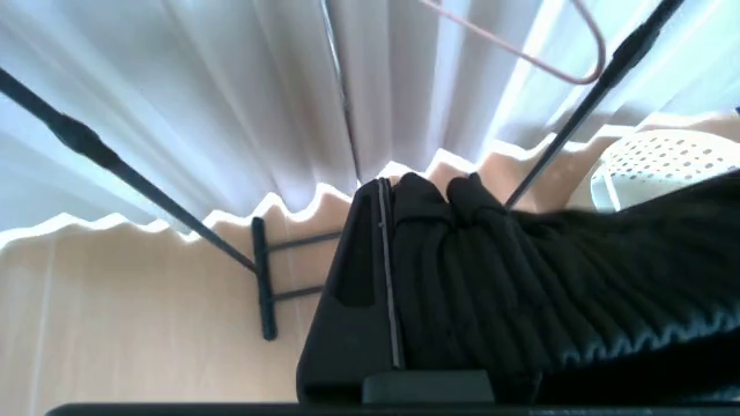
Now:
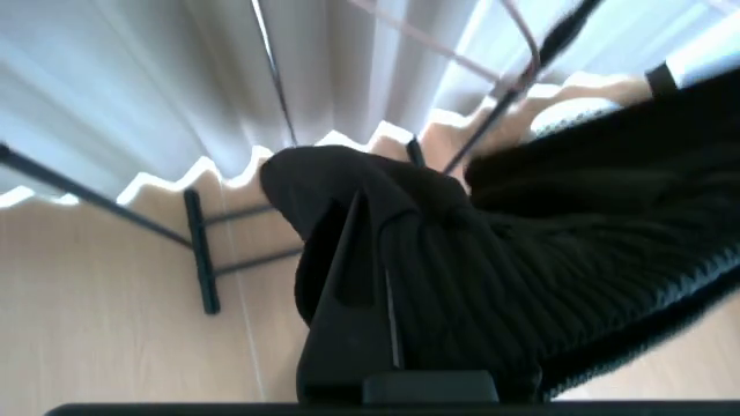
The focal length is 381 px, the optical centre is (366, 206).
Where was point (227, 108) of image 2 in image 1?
[297, 144]
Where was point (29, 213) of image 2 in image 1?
[119, 238]
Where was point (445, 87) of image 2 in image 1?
[505, 117]
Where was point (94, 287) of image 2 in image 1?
[166, 308]
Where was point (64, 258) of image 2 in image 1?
[144, 279]
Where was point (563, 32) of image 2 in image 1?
[633, 47]
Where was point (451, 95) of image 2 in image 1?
[511, 127]
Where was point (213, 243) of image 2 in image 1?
[274, 269]
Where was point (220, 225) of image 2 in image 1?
[282, 252]
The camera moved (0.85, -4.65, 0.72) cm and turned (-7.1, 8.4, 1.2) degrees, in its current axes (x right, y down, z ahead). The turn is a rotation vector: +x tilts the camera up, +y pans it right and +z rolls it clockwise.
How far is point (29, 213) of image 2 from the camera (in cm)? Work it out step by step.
Same point in image 1: (119, 238)
Lens distortion: small
Without the rotation = (119, 238) rotated by (7.1, -8.4, -1.2) degrees = (32, 198)
Disparity in y = 198 - 213 = -15 px
Pixels from centre = 198 - 206 = -8 px
Depth = (focal length * move down - pixels from centre * move ahead) / disparity = (381 * (-4.65) - (-8) * 0.72) / (-15) = (-1771.65 - (-5.76)) / (-15) = -1765.89 / (-15) = 117.7 cm
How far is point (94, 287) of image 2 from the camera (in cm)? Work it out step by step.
Same point in image 1: (166, 308)
Lens distortion: small
Without the rotation = (166, 308) rotated by (7.1, -8.4, -1.2) degrees = (97, 271)
Disparity in y = 271 - 287 = -16 px
Pixels from centre = 271 - 206 = 65 px
Depth = (focal length * move down - pixels from centre * move ahead) / disparity = (381 * (-4.65) - 65 * 0.72) / (-16) = (-1771.65 - 46.8) / (-16) = -1818.45 / (-16) = 113.7 cm
